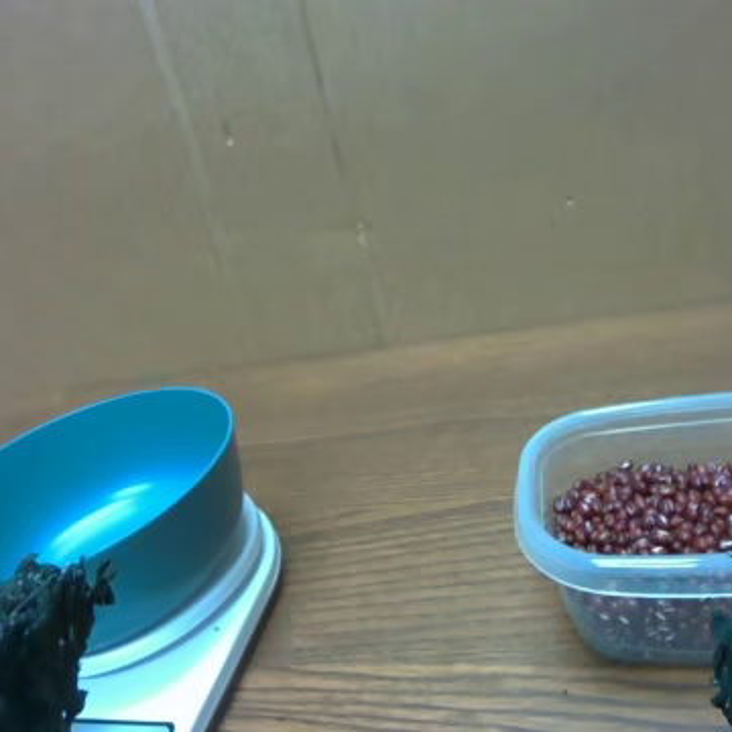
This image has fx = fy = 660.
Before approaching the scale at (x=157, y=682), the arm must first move 12.1 cm to the left and 19.0 cm down.
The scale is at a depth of 30.4 cm.
